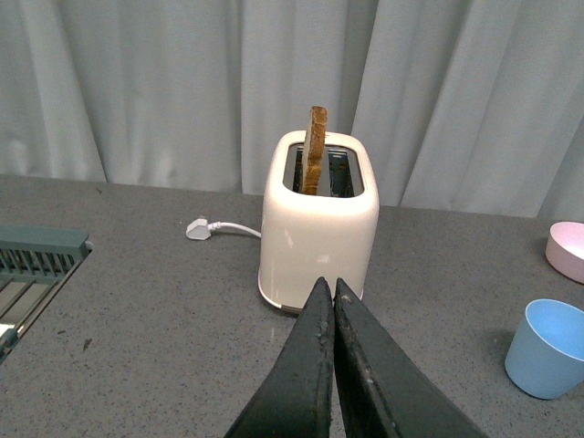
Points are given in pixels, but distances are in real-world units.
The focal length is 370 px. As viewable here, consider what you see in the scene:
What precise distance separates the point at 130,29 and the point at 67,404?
0.533 metres

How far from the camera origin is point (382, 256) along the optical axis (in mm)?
571

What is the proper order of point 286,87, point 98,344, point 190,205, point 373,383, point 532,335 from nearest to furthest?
point 373,383 < point 532,335 < point 98,344 < point 286,87 < point 190,205

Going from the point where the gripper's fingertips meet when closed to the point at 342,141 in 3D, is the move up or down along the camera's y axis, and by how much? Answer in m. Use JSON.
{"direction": "up", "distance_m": 0.136}

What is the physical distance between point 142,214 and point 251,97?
27.5 cm

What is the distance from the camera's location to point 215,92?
2.001 feet

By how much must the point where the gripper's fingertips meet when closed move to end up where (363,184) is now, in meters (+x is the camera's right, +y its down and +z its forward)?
(0.072, -0.065, 0.305)

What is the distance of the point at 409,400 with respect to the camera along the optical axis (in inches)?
2.37

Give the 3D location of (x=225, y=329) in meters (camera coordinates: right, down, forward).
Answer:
(-0.078, 0.125, 0.433)

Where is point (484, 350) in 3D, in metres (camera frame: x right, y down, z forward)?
(0.231, 0.151, 0.431)

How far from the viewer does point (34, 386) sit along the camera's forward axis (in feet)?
1.187

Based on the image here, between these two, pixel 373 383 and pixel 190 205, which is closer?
pixel 373 383

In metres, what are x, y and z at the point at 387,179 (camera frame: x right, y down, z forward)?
(0.179, -0.084, 0.680)

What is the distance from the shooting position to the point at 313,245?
1.266 ft

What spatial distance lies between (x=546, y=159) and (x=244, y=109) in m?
0.531

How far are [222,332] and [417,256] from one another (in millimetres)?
327

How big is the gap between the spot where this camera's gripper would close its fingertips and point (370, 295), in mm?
414

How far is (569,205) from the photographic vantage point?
684mm

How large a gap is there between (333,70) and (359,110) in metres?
0.076

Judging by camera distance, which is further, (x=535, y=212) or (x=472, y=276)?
(x=535, y=212)

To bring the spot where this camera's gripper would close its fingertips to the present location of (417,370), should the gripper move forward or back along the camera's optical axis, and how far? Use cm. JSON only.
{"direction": "back", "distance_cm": 3.5}

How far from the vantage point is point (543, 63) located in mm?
545

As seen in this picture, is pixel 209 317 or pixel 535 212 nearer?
pixel 209 317

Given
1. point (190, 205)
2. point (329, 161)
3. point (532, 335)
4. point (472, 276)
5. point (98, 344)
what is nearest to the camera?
point (532, 335)

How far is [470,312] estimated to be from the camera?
48.1 centimetres

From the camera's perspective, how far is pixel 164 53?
22.88 inches

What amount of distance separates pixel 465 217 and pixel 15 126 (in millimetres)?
863
